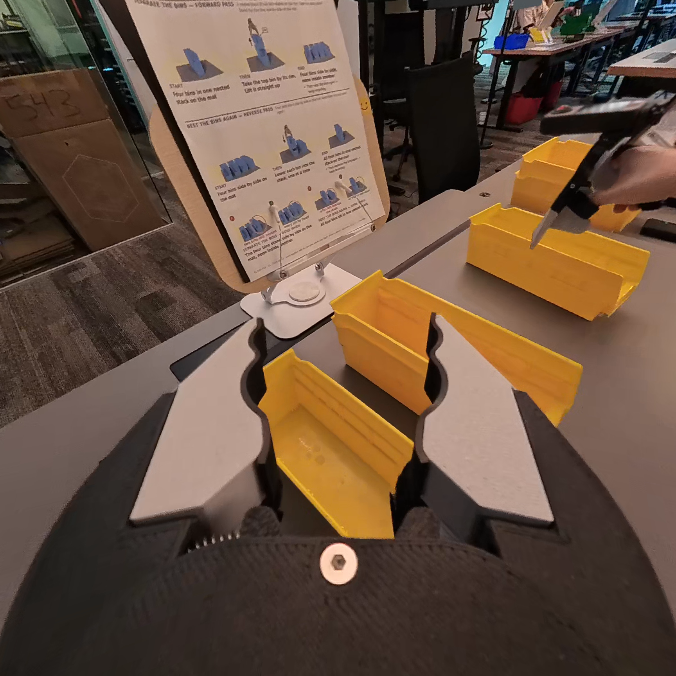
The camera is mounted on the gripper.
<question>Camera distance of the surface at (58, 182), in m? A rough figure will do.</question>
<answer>2.05</answer>
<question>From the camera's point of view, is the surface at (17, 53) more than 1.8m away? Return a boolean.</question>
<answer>true</answer>
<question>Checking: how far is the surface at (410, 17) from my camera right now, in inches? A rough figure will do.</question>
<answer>99</answer>
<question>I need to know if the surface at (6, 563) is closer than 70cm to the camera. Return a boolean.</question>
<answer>true</answer>
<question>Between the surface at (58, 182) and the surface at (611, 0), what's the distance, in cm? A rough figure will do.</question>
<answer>605</answer>
